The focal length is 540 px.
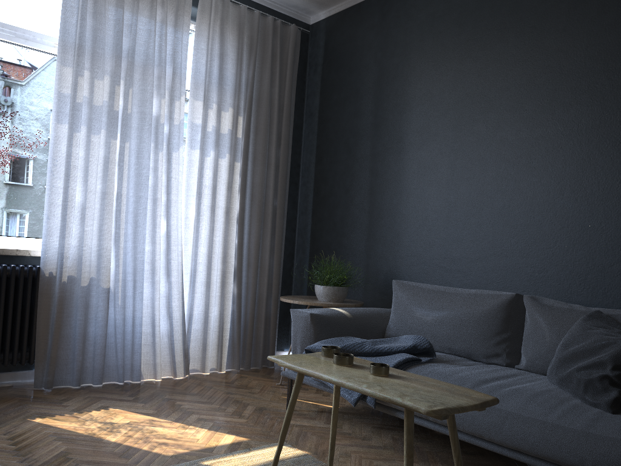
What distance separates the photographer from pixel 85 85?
339 cm

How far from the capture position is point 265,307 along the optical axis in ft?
13.9

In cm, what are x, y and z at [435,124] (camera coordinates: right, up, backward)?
(84, 78, -361)

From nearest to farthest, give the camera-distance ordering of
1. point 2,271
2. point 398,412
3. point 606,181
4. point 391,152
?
1. point 398,412
2. point 606,181
3. point 2,271
4. point 391,152

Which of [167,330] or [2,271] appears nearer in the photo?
[2,271]

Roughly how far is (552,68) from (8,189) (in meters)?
3.39

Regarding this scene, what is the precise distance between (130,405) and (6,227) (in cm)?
145

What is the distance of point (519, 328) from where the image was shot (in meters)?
2.78

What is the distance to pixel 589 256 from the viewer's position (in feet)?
9.15

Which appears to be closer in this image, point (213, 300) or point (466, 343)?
point (466, 343)

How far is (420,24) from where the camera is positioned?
3773 millimetres

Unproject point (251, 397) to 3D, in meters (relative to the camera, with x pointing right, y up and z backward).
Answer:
(-0.37, -0.98, -3.38)

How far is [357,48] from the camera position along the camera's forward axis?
4261 mm

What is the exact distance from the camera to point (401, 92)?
3871 mm

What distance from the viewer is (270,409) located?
3147 mm

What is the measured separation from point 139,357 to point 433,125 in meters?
2.50

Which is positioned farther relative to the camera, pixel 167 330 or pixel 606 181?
pixel 167 330

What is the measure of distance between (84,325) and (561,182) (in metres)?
2.94

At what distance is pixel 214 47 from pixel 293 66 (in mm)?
762

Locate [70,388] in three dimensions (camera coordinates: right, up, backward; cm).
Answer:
(-148, -91, -331)

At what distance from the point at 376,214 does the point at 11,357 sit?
256 centimetres

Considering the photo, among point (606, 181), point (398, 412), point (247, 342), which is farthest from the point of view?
point (247, 342)

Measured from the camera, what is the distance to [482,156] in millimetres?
3318
